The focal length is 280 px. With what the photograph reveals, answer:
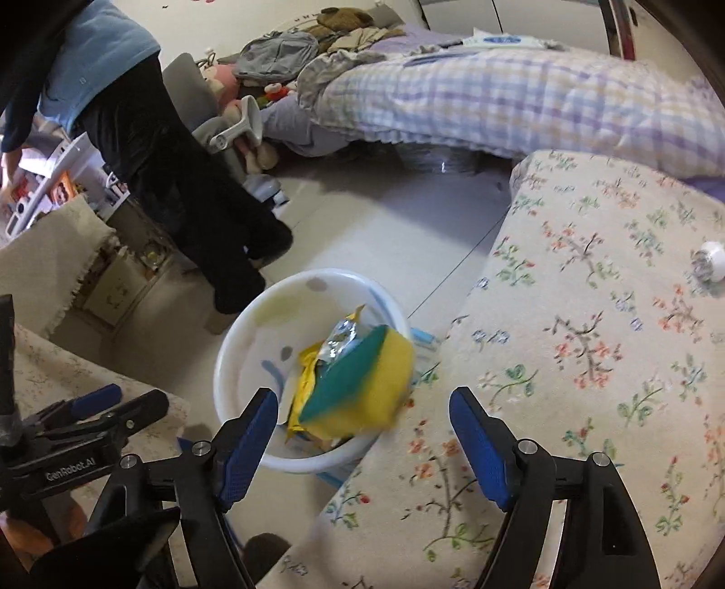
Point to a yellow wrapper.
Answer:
[305, 384]

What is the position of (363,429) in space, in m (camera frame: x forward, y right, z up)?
(0.169, -0.001, -0.070)

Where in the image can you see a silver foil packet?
[340,340]

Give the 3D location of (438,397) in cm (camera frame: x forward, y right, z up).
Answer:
(16.0, 4.4, -4.7)

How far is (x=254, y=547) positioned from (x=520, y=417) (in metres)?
0.535

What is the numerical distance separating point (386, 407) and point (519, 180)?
39.3 cm

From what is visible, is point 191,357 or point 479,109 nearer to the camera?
point 479,109

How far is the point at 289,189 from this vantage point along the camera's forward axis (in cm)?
113.4

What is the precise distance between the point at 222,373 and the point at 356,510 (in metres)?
0.176

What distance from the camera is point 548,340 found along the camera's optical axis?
14.7 centimetres

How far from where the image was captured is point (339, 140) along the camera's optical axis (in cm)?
80.4

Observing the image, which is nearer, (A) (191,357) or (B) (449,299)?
(B) (449,299)

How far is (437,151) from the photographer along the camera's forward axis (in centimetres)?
75.1

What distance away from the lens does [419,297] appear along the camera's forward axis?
0.592 m

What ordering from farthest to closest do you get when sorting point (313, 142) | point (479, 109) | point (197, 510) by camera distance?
1. point (313, 142)
2. point (479, 109)
3. point (197, 510)

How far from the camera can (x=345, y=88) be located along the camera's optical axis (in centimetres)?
58.2

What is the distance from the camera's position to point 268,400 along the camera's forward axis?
104mm

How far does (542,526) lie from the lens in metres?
0.042

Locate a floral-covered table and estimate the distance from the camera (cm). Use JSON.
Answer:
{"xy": [589, 362], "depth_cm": 12.7}

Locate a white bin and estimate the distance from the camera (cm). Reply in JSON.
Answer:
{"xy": [240, 343], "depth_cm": 26.5}

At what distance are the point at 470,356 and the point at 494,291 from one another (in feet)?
0.176
